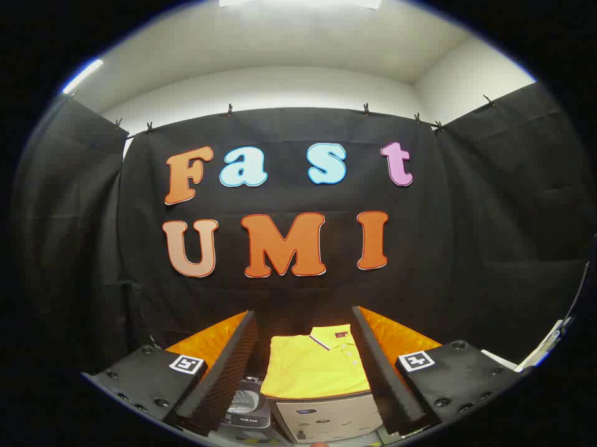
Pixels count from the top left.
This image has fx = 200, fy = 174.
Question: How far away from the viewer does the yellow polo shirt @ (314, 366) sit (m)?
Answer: 0.401 m

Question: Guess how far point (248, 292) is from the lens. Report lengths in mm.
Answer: 884 mm

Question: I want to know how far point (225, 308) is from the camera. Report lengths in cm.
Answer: 86.8 cm

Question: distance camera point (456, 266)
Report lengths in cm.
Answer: 93.4 cm

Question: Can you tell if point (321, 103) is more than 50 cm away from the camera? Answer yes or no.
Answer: yes

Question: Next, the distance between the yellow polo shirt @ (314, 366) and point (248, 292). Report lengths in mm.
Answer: 563 mm

